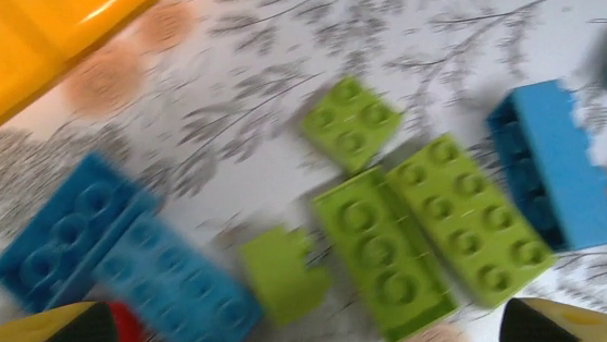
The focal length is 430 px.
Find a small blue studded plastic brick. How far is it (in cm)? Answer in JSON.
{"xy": [184, 297], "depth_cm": 16.2}
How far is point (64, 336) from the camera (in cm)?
7.6
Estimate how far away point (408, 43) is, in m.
0.206
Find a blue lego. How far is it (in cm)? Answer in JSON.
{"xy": [559, 191], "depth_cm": 15.1}
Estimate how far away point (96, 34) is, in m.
0.188
